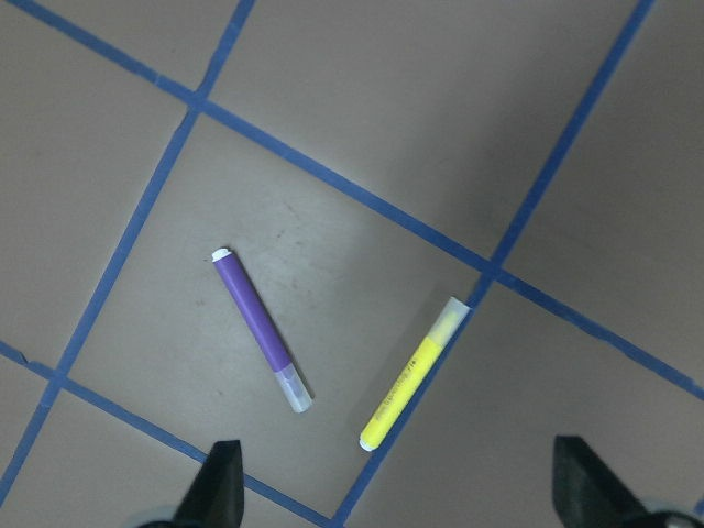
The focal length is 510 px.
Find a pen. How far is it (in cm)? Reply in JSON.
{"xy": [226, 261], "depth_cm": 36.5}
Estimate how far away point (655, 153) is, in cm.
36.1
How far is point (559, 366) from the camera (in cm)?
38.4
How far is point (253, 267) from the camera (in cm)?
37.7
